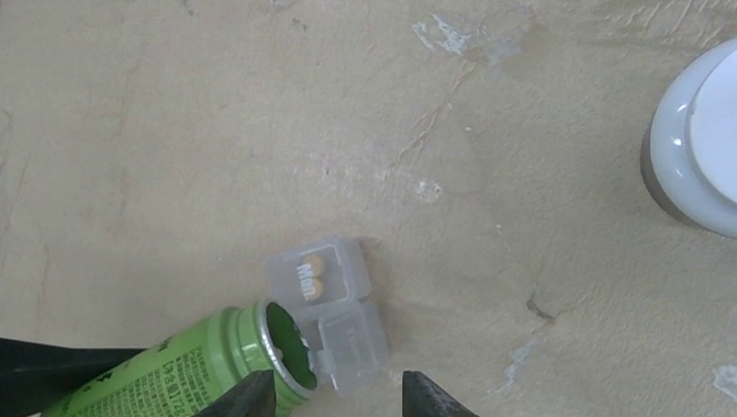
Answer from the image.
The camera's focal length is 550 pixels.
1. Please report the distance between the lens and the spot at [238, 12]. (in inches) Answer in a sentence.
The distance between the lens and the spot at [238, 12] is 10.6 inches.
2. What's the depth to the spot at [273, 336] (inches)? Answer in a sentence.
In camera coordinates, the spot at [273, 336] has a depth of 7.6 inches.
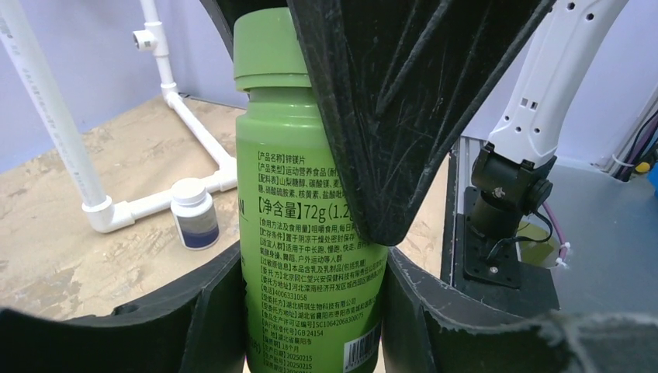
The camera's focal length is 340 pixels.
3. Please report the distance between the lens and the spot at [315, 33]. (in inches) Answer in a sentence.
The distance between the lens and the spot at [315, 33] is 2.7 inches.
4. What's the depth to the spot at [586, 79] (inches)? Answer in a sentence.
In camera coordinates, the spot at [586, 79] has a depth of 23.3 inches.
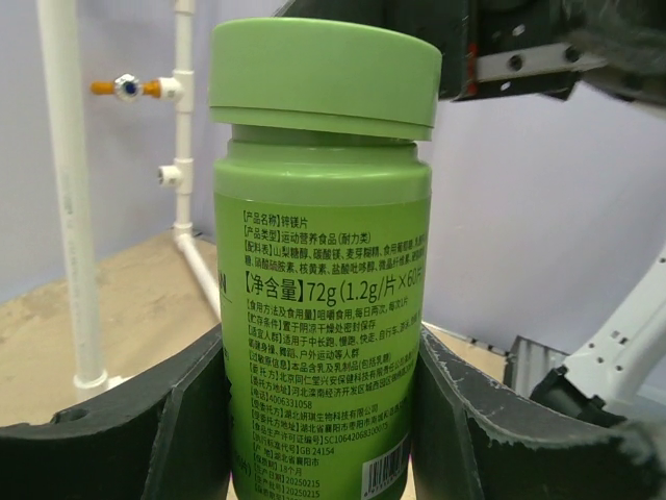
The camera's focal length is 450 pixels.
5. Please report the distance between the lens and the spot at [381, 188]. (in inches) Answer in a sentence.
The distance between the lens and the spot at [381, 188] is 3.3 inches.
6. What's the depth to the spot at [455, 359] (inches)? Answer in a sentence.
In camera coordinates, the spot at [455, 359] has a depth of 4.1 inches.
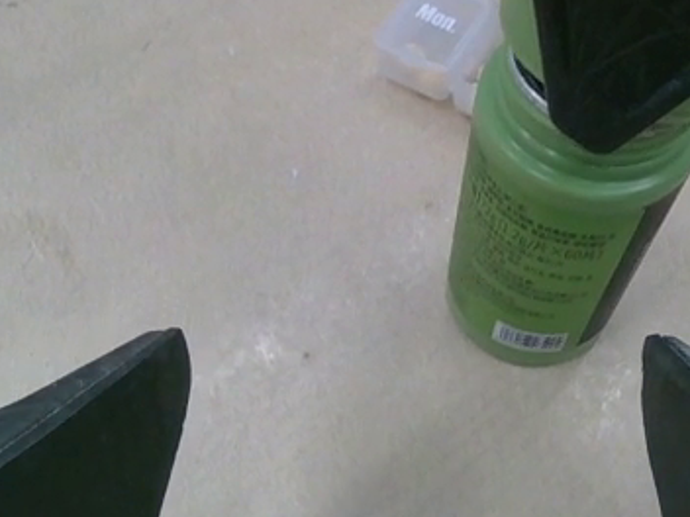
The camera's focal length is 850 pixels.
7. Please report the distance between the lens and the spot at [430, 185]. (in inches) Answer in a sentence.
The distance between the lens and the spot at [430, 185] is 10.6 inches.
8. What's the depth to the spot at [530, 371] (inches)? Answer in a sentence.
In camera coordinates, the spot at [530, 371] has a depth of 9.4 inches.
